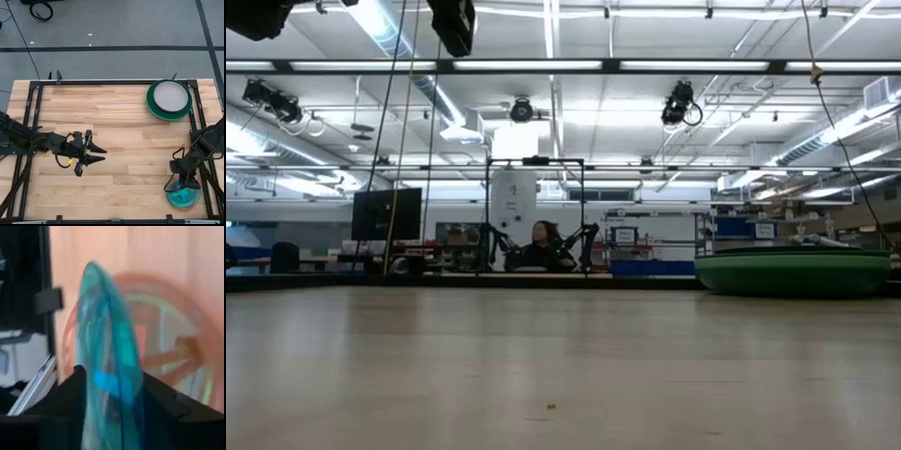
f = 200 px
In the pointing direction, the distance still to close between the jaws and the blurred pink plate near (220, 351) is 2.5 centimeters.
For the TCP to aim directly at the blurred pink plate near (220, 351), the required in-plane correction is 7.4 centimeters right and 0.2 centimeters up.
